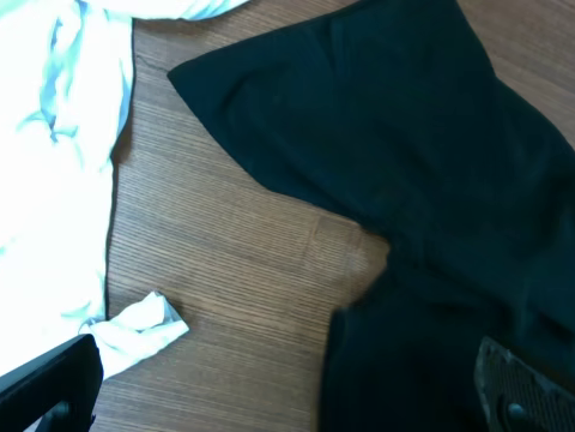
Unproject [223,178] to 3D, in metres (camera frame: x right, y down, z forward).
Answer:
(-0.049, -0.029, 0.298)

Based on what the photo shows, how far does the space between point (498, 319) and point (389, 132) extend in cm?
18.3

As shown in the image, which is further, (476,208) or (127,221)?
(476,208)

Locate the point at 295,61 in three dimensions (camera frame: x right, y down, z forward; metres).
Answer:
(0.006, -0.121, 0.305)

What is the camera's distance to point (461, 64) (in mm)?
325

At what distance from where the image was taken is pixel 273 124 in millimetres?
296

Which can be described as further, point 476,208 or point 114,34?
point 476,208

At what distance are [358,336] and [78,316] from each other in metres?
0.21

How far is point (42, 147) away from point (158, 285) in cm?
12.0

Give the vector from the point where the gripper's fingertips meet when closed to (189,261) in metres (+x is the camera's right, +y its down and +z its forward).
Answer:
(-0.073, -0.001, 0.195)

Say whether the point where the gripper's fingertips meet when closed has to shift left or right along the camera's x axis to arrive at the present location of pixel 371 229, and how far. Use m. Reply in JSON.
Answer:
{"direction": "right", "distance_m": 0.068}

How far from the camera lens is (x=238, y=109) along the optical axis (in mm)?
296

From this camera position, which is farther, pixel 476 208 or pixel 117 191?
pixel 476 208

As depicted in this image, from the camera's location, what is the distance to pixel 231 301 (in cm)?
29.4

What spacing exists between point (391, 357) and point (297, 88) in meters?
0.23

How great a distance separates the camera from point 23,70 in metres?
0.25

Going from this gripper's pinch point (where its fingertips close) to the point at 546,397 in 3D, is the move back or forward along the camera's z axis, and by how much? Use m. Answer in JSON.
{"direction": "back", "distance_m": 0.026}

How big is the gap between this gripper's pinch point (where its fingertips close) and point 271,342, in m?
0.21

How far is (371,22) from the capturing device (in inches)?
12.43

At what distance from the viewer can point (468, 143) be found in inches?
12.73

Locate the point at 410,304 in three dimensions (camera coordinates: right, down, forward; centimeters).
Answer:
(10.0, 7.2, 31.5)

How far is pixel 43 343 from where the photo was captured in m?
0.26

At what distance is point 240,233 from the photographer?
0.976 feet

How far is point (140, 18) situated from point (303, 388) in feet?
1.01

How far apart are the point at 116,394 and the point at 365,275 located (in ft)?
0.67
